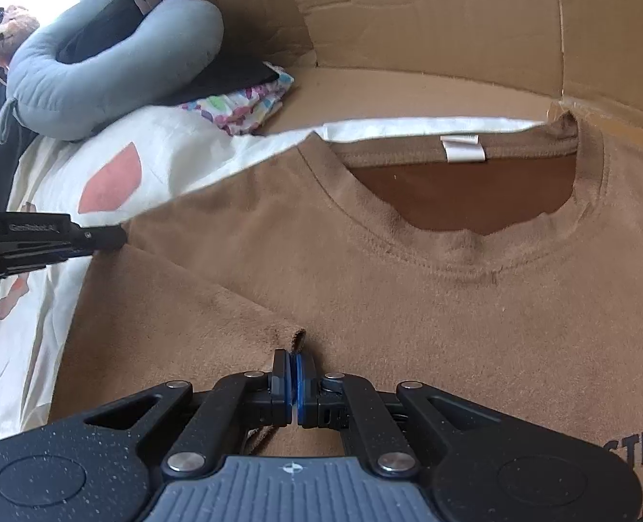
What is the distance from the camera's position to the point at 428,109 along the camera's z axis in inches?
11.89

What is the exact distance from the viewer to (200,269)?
0.720 feet

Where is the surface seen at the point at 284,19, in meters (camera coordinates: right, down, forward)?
(-0.041, -0.314, 0.386)

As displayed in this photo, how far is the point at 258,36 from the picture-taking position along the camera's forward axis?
0.428 meters

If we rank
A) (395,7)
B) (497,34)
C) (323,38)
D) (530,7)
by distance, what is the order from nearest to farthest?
(530,7) → (497,34) → (395,7) → (323,38)

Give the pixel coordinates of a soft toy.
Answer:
(7, 27)

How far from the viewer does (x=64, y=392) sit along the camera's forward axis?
0.167 meters

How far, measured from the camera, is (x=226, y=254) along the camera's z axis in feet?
0.724

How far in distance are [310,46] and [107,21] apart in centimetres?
27.8

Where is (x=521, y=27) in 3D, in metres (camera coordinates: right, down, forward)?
(0.184, -0.208, 0.231)

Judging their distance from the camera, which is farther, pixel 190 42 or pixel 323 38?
pixel 323 38

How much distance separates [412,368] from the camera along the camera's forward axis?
0.150 metres

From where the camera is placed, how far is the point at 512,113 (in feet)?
0.866

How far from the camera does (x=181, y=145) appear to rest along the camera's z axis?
0.285 metres

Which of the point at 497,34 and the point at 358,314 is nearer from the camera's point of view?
the point at 358,314

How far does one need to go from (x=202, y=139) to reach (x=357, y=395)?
0.286 m

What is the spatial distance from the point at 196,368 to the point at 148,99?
0.294 meters

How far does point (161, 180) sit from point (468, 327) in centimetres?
25.1

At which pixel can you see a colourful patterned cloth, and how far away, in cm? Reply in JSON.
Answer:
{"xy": [249, 104], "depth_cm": 35.3}

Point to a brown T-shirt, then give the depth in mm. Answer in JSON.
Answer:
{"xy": [419, 294], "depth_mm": 168}
